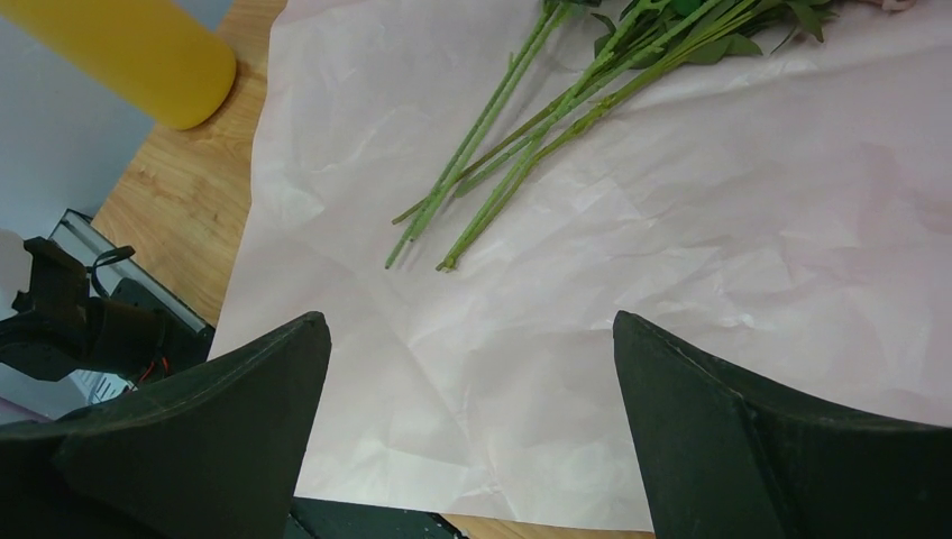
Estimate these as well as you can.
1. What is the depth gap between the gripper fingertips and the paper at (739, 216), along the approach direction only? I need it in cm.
12.4 centimetres.
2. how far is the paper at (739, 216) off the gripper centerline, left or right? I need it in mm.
Right 165 millimetres.
